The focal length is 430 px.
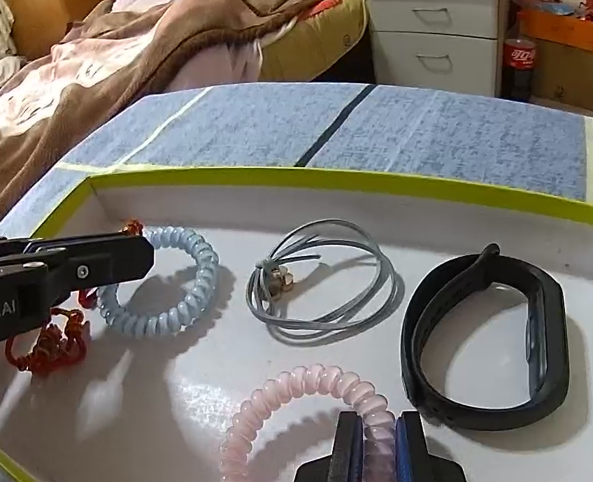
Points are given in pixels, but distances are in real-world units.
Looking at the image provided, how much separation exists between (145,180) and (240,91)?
0.536 ft

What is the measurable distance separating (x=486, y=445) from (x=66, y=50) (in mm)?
1842

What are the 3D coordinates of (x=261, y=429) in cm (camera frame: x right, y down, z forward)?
(-1.3, 6.0, 12.9)

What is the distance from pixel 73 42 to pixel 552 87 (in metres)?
1.779

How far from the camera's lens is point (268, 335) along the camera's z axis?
15.9cm

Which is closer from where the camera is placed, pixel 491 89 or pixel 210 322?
pixel 210 322

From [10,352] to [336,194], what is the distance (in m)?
0.164

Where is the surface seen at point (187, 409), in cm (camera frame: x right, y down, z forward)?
(-4.1, 5.8, 14.3)

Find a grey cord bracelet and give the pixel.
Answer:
(326, 291)

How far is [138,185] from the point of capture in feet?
0.739

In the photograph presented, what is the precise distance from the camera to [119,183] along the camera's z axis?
23.1cm

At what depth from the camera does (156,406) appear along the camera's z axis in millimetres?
147

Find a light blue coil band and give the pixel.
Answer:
(168,323)

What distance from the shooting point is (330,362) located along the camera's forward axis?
5.65 inches

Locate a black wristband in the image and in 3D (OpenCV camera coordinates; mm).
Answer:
(489, 338), at (66, 32, 135)

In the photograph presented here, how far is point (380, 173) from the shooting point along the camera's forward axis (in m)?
0.167

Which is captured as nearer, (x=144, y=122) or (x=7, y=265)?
(x=7, y=265)

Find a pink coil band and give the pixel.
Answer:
(294,388)

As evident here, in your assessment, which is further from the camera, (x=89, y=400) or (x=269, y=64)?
(x=269, y=64)

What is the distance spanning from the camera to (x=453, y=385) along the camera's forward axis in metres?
0.126

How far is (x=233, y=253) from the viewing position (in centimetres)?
19.7
